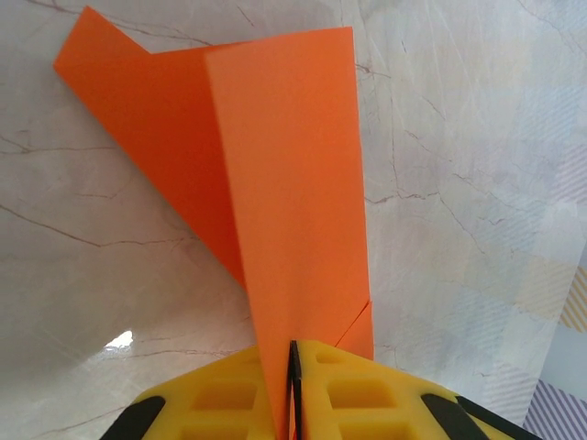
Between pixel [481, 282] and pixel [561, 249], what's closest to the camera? pixel [481, 282]
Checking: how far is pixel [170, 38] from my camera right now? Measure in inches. around 3.4 inches
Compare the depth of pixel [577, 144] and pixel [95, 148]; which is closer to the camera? pixel [95, 148]
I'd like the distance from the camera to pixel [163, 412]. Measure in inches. around 2.3 inches
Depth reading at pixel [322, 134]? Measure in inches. around 4.7 inches
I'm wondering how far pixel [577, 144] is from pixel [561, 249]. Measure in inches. around 4.7 inches
